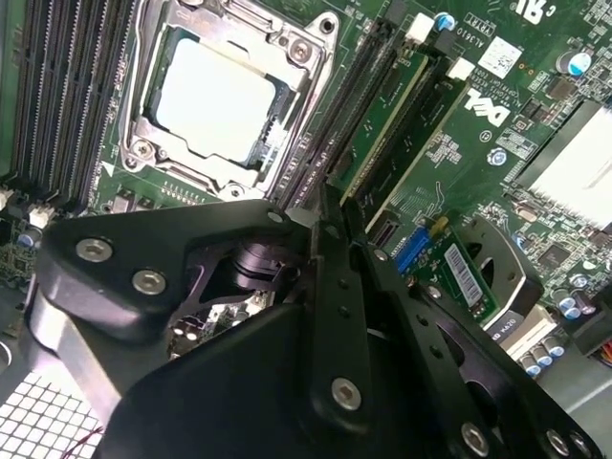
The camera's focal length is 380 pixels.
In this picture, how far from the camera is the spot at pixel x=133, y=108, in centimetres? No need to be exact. 17
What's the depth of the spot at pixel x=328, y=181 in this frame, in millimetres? 176
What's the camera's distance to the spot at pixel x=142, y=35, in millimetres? 150
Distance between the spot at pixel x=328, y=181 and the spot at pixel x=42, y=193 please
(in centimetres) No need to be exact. 14
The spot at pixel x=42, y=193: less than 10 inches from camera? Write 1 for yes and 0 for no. 1
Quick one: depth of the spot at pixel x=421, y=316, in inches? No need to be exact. 4
